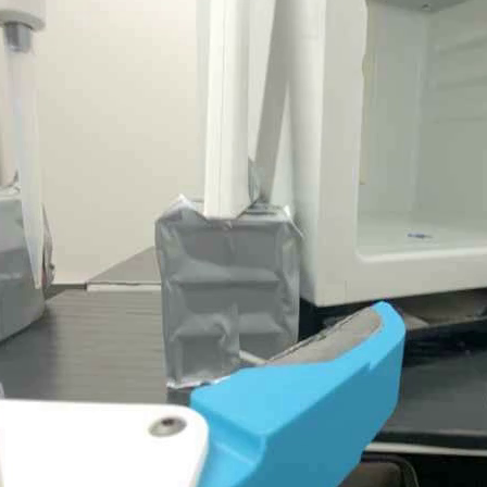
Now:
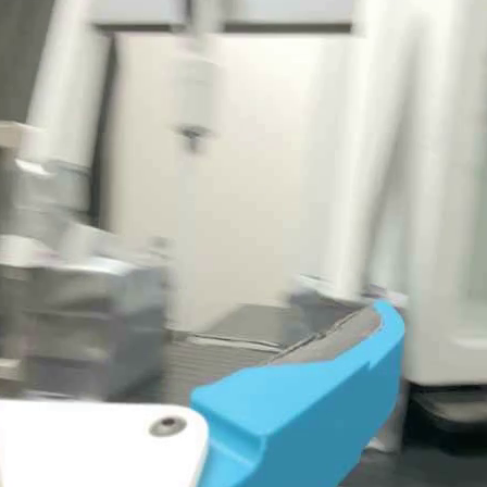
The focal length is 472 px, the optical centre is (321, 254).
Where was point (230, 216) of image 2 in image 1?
[135, 155]
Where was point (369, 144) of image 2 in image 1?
[241, 30]
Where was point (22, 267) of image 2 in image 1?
out of view
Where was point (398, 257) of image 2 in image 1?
[294, 171]
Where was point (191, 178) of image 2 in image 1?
[27, 84]
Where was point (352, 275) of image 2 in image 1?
[235, 190]
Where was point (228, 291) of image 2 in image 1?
[143, 238]
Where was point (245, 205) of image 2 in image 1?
[150, 142]
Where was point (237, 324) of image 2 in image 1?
[142, 267]
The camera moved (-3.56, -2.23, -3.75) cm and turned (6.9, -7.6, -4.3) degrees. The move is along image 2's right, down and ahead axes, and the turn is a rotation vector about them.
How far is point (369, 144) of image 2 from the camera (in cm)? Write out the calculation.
In image 1: (241, 30)
Lens distortion: small
With the camera's turn undone = (241, 30) rotated by (-6.9, 7.6, 4.3) degrees = (321, 96)
Shift in x = 321 - 369 = -48 px
Pixels from centre = 321 - 321 = 0 px
Depth = (focal length × move right - pixels from centre × move ahead) / shift = (472 × (-3.56) - 0 × (-3.75)) / (-48) = (-1680.32 - 0) / (-48) = -1680.32 / (-48) = 35.0 cm
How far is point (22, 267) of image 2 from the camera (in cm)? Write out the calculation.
In image 1: out of view, so can't triangulate
Depth ≈ 40.4 cm
